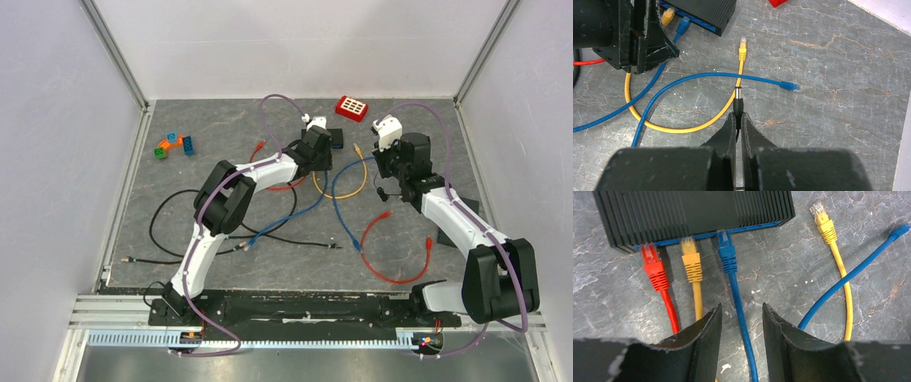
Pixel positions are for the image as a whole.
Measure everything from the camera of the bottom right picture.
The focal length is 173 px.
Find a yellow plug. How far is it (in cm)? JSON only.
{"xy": [692, 264], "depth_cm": 13.3}
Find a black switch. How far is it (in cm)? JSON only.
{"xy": [692, 210], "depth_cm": 12.4}
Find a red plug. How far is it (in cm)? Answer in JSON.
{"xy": [654, 270], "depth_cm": 12.7}
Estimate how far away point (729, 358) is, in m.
0.164
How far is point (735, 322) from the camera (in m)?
0.164
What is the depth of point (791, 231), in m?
0.176
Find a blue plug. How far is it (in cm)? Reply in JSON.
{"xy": [726, 255], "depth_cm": 14.1}
